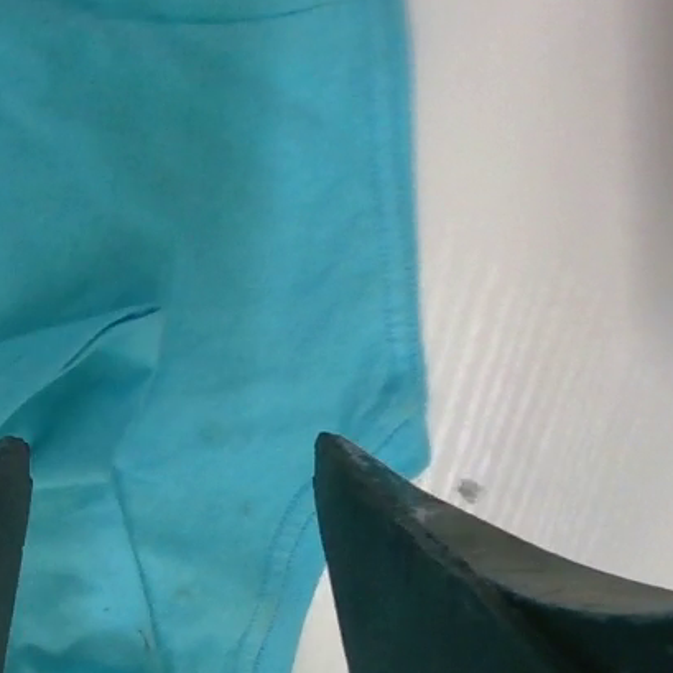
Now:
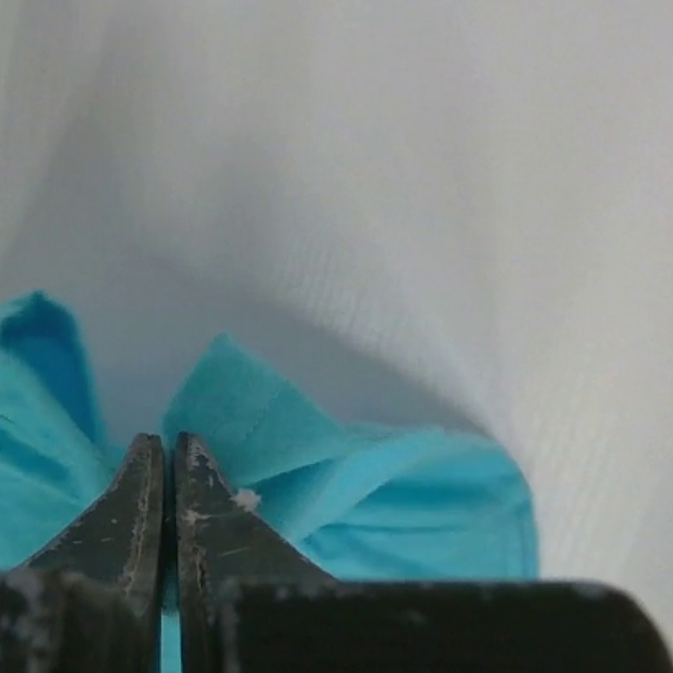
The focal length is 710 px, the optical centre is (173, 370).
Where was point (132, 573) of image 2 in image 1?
on the gripper
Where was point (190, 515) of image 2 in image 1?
on the gripper
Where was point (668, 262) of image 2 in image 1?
[425, 183]
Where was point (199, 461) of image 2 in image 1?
on the gripper
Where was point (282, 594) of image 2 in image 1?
on the gripper
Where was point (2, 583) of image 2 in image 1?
on the gripper
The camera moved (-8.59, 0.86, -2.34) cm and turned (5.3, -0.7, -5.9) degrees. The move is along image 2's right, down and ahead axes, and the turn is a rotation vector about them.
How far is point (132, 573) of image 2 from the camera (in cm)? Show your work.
Same point in image 1: it moves with the camera, so can't triangulate
Estimated depth ~ 7.9 cm
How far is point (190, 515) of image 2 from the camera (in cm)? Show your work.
Same point in image 1: it moves with the camera, so can't triangulate
Estimated depth ~ 9.7 cm
